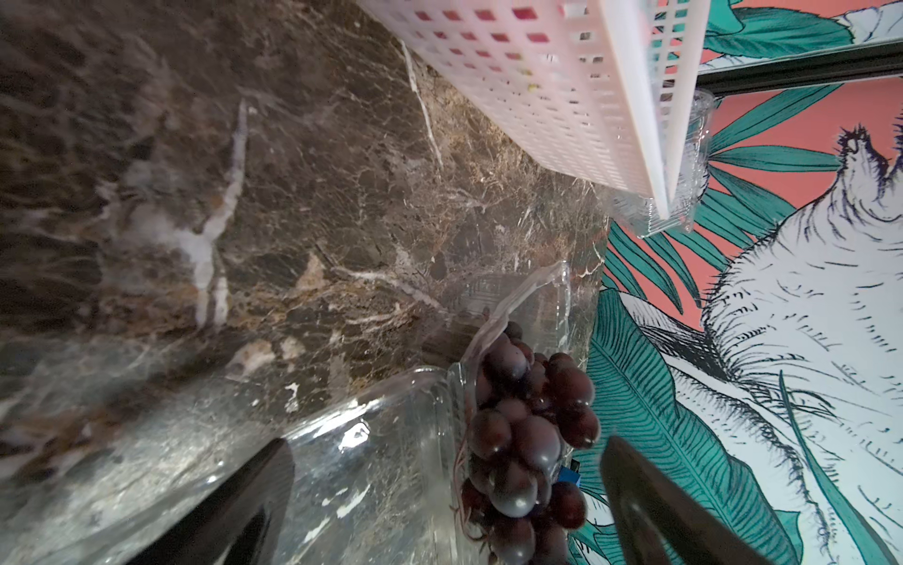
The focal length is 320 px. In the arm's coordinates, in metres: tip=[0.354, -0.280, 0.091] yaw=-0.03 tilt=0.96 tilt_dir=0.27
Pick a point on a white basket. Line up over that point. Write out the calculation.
White basket: pixel (553, 65)
Spot straight below the gripper: (309, 377)
Gap right in the picture ≈ 0.048 m
Gap up in the picture ≈ 0.109 m
Picture right, in the arm's axes = (cos(yaw), sin(yaw)) = (cos(-0.03), sin(-0.03)) = (1.000, -0.030)
Picture up, in the arm's axes = (-sin(yaw), cos(yaw)) = (0.030, 1.000)
Move = gap right × picture right + gap up × picture up = 0.048 × (1.000, -0.030) + 0.109 × (0.030, 1.000) = (0.051, 0.108) m
Goal = tip + move = (0.354, -0.280) + (0.051, 0.108) = (0.405, -0.172) m
Distance to move = √(0.051² + 0.108²) = 0.119 m
Already lined up (within 0.02 m)? 0.119 ≥ 0.02, so no
